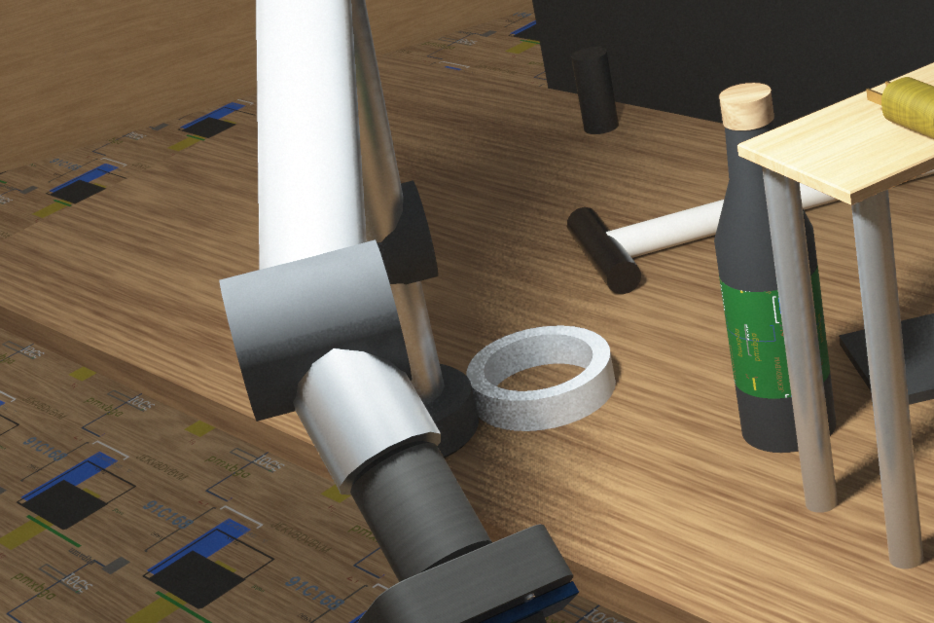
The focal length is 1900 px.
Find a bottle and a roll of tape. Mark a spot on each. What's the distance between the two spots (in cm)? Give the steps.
Bottle: at (759, 284), depth ≈ 113.6 cm
Roll of tape: at (544, 401), depth ≈ 125.9 cm
Difference across the image ≈ 14.5 cm
Depth difference = 125.9 − 113.6 = 12.3 cm
Distance = √(difference across the image² + depth difference²) = √(14.5² + 12.3²) = 19.0 cm
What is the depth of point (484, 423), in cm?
129.0
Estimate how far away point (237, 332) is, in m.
0.80
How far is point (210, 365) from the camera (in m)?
1.44
